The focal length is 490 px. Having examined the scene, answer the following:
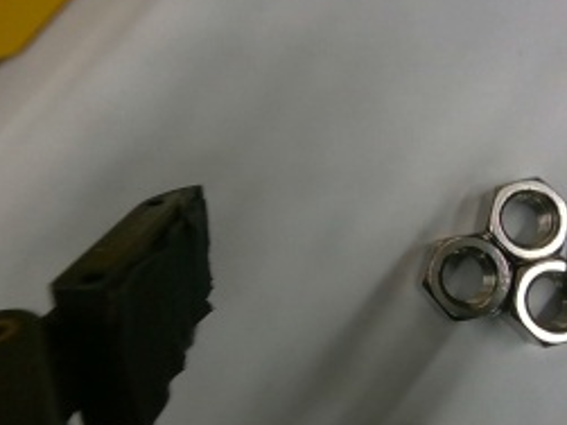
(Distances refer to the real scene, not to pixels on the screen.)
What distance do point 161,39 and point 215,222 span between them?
57 millimetres

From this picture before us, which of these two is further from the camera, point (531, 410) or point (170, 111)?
point (170, 111)

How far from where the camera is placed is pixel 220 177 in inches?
5.57

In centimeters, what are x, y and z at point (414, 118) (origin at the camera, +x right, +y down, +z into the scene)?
(3.8, -2.7, 13.7)

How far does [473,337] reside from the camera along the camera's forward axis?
128 millimetres

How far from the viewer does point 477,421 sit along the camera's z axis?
0.125m

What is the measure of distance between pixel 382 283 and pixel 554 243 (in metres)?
0.045

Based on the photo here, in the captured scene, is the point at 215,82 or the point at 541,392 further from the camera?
the point at 215,82

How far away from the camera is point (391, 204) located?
135 millimetres

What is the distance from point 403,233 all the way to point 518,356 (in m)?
0.045

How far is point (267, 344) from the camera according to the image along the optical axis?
134mm

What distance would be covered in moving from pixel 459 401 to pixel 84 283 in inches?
3.96

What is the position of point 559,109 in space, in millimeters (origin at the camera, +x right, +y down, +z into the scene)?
(79, -30, 132)

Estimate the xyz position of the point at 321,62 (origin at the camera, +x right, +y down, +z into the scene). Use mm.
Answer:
(11, -44, 142)

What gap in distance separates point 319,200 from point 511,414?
0.077 m

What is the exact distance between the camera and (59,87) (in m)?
0.151

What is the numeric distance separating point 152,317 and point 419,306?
7.9 cm

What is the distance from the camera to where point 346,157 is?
13.8cm

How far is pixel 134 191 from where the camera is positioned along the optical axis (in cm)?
14.4

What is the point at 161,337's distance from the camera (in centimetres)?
7.9
